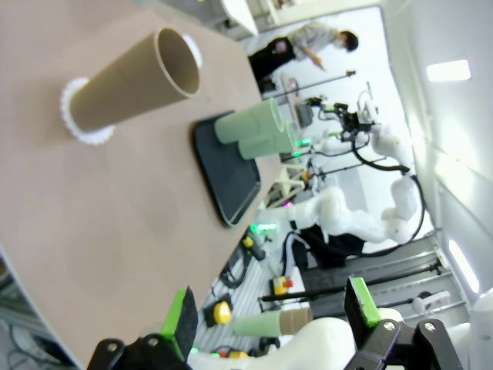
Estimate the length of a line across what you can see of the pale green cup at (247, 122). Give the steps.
Physical span ≈ 7.1 cm
Edge pixels: (243, 109), (252, 137)
Span in pixels = √((252 - 243)² + (137 - 109)²) = 29 px
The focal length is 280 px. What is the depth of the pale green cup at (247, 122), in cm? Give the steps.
Distance = focal length · physical span / span in pixels = 280 · 7.1 / 29 = 68.6 cm
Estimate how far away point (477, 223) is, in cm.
262.3
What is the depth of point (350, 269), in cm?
382.1
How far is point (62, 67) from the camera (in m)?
0.29
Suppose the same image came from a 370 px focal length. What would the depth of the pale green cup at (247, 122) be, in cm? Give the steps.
Distance = focal length · physical span / span in pixels = 370 · 7.1 / 29 = 90.6 cm
